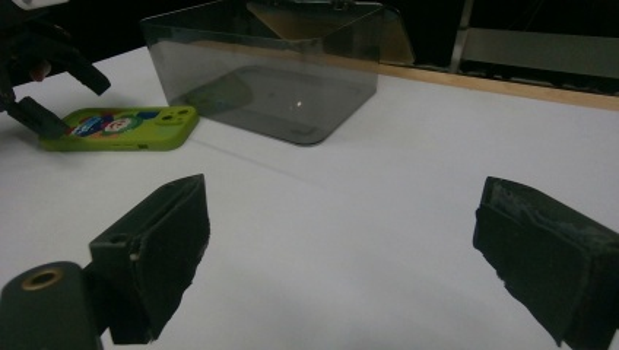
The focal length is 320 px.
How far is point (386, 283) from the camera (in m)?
0.185
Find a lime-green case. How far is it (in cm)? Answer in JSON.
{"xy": [140, 127], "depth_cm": 33.4}
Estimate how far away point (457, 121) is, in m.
0.328
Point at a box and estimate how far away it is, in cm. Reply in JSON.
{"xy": [269, 61], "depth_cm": 27.0}
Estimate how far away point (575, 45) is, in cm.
135.6
